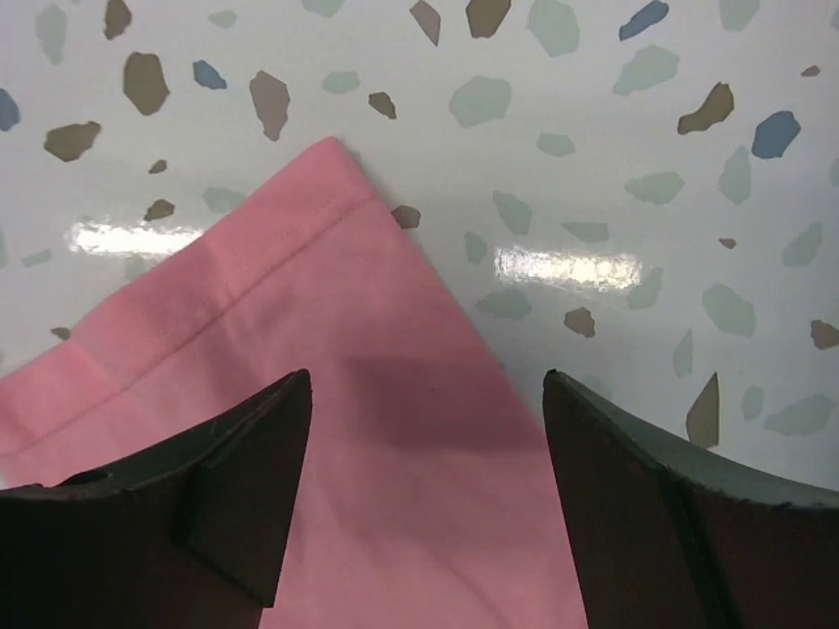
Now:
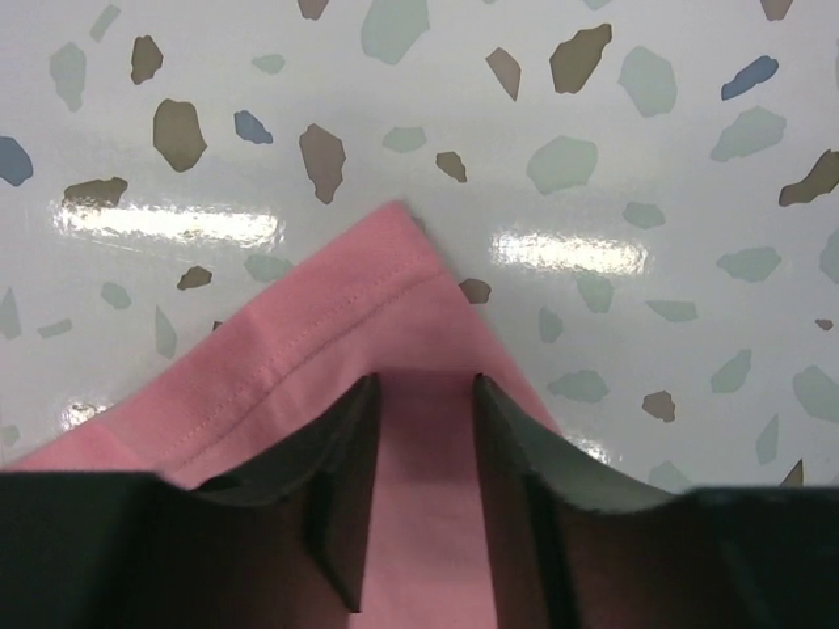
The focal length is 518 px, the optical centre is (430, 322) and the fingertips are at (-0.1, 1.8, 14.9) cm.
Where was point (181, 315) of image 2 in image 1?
[148, 243]
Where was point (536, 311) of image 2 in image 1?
[463, 234]
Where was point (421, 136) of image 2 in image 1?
[355, 79]
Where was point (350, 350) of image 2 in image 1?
[297, 273]
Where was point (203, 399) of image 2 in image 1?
[166, 318]
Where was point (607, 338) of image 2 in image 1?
[528, 258]
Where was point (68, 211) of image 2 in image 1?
[50, 152]
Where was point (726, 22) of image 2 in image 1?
out of view
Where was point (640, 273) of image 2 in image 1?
[555, 197]
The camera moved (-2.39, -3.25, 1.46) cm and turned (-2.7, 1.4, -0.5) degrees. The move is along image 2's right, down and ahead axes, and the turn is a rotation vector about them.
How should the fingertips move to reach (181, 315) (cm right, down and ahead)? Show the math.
Same point in image 1: (148, 243)
Lens distortion: small
With the camera's turn undone = (148, 243) rotated by (2.7, -1.4, 0.5) degrees = (130, 214)
Disparity in y = 214 − 315 = -101 px
Pixels from centre = 214 − 322 = -108 px
Depth = (focal length × move down − pixels from centre × move ahead) / disparity = (518 × (-3.25) − (-108) × 1.46) / (-101) = (-1683.5 − (-157.68)) / (-101) = -1525.82 / (-101) = 15.1 cm
Right of the camera = (x − centre x) × depth / focal length = (181 − 430) × 15.1 / 518 = -7.3 cm
Down from the camera = (y − centre y) × depth / focal length = (315 − 322) × 15.1 / 518 = -0.2 cm
From the fingertips = (right, down, depth) − fingertips = (-7.3, -0.2, 15.1) − (-0.1, 1.8, 14.9) = (-7.2, -2.0, 0.2) cm
Between the fingers? no
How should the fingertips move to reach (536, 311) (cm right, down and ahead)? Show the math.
Same point in image 1: (463, 234)
Lens distortion: small
With the camera's turn undone = (463, 234) rotated by (2.7, -1.4, 0.5) degrees = (451, 209)
Disparity in y = 209 − 311 = -102 px
Pixels from centre = 209 − 322 = -113 px
Depth = (focal length × move down − pixels from centre × move ahead) / disparity = (518 × (-3.25) − (-113) × 1.46) / (-102) = (-1683.5 − (-164.98)) / (-102) = -1518.52 / (-102) = 14.9 cm
Right of the camera = (x − centre x) × depth / focal length = (536 − 430) × 14.9 / 518 = 3.0 cm
Down from the camera = (y − centre y) × depth / focal length = (311 − 322) × 14.9 / 518 = -0.3 cm
From the fingertips = (right, down, depth) − fingertips = (3.0, -0.3, 14.9) − (-0.1, 1.8, 14.9) = (3.1, -2.1, 0.0) cm
Between the fingers? no
